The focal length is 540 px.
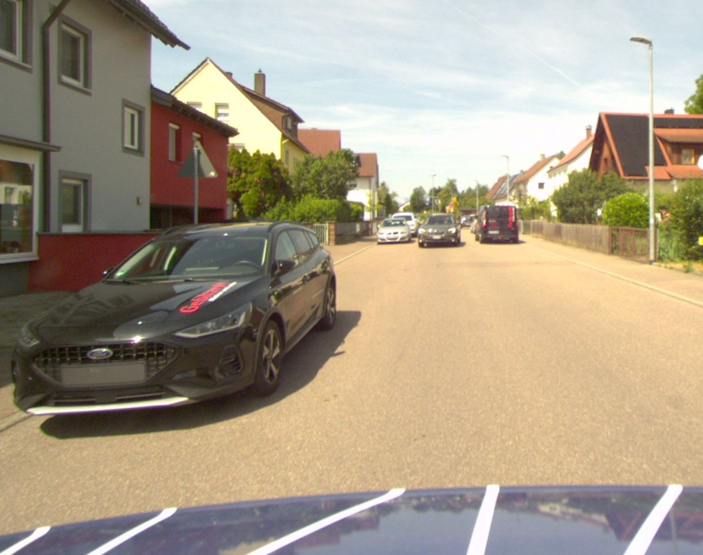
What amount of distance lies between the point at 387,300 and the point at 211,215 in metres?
13.5

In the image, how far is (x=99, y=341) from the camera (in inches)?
180

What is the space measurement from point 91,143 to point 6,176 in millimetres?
2368

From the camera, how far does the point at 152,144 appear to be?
55.0 feet

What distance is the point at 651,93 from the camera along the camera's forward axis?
41.3 ft

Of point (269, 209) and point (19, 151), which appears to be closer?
point (19, 151)

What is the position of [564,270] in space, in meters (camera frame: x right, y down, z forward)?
(6.03, -0.13, 14.33)

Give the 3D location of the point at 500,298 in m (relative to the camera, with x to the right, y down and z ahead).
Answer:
(2.92, 0.43, 10.17)

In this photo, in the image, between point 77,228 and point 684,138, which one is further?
point 684,138

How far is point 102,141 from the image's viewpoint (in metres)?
14.4

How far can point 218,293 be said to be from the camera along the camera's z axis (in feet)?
18.3

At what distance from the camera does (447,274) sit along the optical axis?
1476 cm

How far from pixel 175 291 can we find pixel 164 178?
11.6 meters

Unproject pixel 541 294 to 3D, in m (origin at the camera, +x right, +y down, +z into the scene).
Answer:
(3.81, 0.39, 10.30)

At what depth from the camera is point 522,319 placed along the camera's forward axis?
814 centimetres

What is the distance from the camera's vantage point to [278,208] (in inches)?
1140

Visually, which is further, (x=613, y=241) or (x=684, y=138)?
(x=684, y=138)

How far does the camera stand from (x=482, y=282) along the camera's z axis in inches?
496

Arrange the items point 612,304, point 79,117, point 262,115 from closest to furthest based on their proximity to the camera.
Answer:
point 612,304
point 79,117
point 262,115

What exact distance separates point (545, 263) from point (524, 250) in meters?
6.01

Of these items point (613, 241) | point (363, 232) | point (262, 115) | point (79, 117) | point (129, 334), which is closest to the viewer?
point (129, 334)

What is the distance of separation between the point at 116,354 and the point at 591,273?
12009mm

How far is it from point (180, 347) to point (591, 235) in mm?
18282
